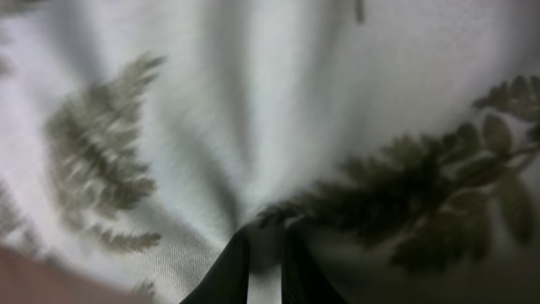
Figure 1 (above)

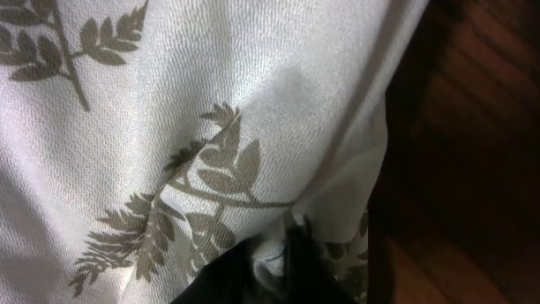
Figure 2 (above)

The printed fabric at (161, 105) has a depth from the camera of 8 centimetres.
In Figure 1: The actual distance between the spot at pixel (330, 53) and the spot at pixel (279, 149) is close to 3 centimetres.
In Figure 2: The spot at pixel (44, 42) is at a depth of 9 centimetres.
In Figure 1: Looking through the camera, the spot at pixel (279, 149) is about 9 centimetres away.
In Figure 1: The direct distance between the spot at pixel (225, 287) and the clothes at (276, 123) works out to 5 centimetres.
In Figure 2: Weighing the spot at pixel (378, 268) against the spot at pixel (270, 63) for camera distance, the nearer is the spot at pixel (270, 63).
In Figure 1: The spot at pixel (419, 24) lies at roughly 7 centimetres from the camera.
